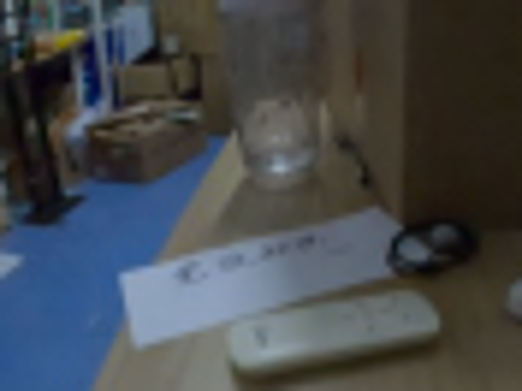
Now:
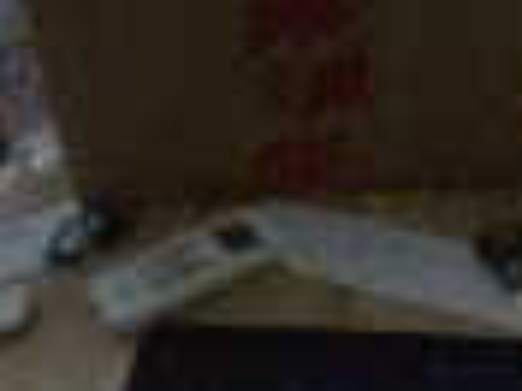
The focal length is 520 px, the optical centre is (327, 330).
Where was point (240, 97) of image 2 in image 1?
out of view
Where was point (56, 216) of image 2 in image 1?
[366, 227]
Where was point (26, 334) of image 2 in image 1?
[442, 346]
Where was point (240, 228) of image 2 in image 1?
out of view
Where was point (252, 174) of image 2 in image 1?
out of view
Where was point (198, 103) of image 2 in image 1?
out of view
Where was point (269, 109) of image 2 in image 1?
out of view
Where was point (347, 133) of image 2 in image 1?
out of view
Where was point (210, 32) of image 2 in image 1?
out of view
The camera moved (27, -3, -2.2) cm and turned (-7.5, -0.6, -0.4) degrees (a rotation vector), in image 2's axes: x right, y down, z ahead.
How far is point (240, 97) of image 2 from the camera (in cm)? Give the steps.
Match in image 1: out of view, so can't triangulate
Estimated depth ≈ 34.0 cm
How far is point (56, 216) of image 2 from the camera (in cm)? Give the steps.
Match in image 1: (366, 227)
Lens distortion: too large to triangulate
Estimated depth ≈ 41.1 cm
